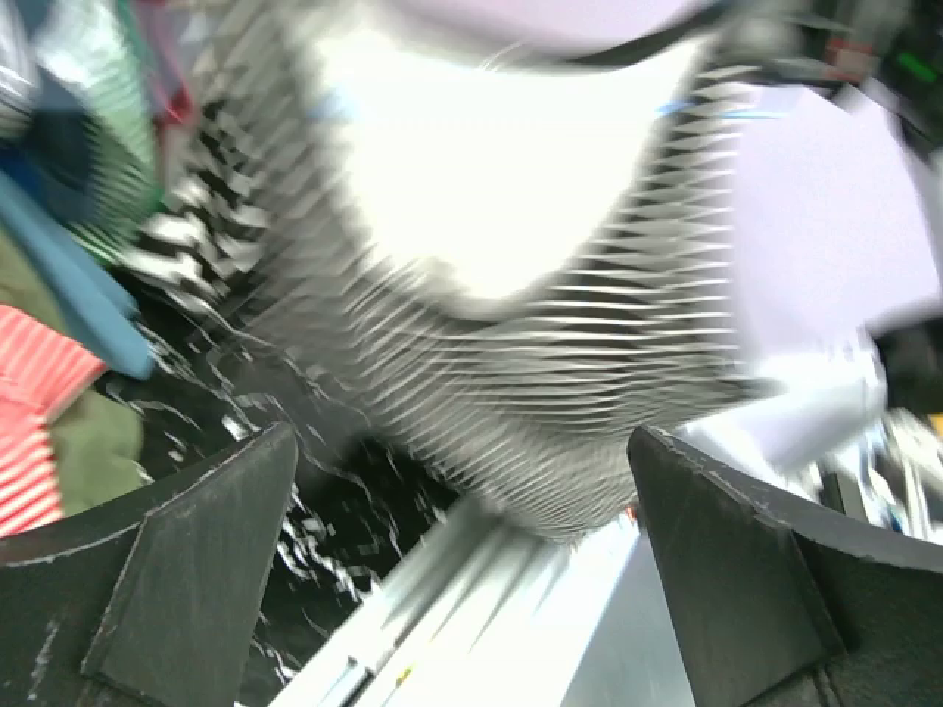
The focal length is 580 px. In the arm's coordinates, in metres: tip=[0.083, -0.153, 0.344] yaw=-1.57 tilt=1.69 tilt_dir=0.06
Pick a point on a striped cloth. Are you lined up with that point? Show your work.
Striped cloth: at (47, 368)
Going straight down, the gripper lands: below the image
Gap right in the image ≈ -0.197 m
Gap up in the image ≈ 0.187 m
Image right, in the arm's axes = (cos(yaw), sin(yaw)) = (cos(-1.57), sin(-1.57)) = (0.001, -1.000)
Image up, in the arm's axes = (-sin(yaw), cos(yaw)) = (1.000, 0.001)
Move = gap right × image right + gap up × image up = -0.197 × (0.001, -1.000) + 0.187 × (1.000, 0.001) = (0.187, 0.197) m
New position = tip + move = (0.083, -0.153) + (0.187, 0.197) = (0.270, 0.044) m
Distance to move = √(0.187² + 0.197²) = 0.272 m
Lined up (within 0.02 m)? 0.272 ≥ 0.02, so no
